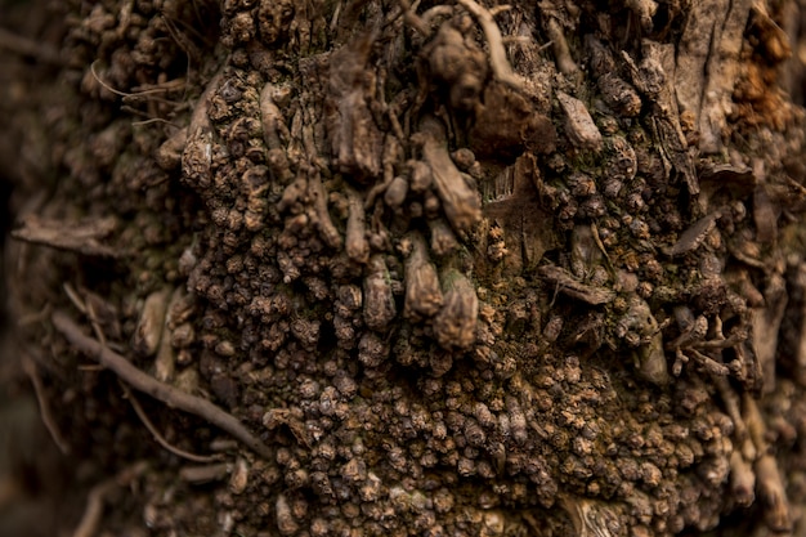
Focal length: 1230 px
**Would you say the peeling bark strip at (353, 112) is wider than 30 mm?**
No.

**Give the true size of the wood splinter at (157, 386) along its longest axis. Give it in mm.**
About 106 mm.

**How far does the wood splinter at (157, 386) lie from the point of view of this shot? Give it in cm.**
About 50.1 cm.

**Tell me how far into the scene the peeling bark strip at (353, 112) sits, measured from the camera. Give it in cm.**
About 45.2 cm.

